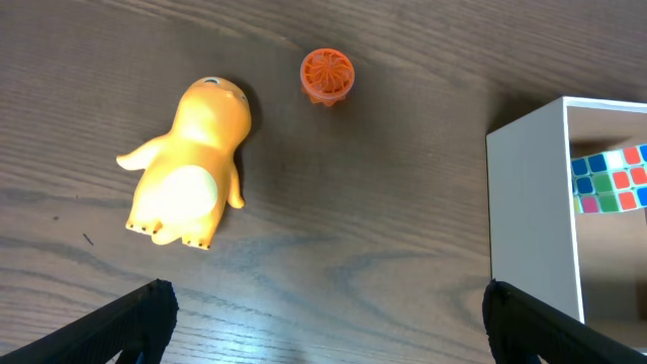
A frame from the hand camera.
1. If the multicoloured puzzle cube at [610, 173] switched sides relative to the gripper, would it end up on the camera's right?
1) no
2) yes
1)
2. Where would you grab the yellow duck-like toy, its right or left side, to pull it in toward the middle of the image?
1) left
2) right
2)
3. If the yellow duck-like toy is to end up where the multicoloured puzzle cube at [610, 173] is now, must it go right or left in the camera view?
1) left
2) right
2)
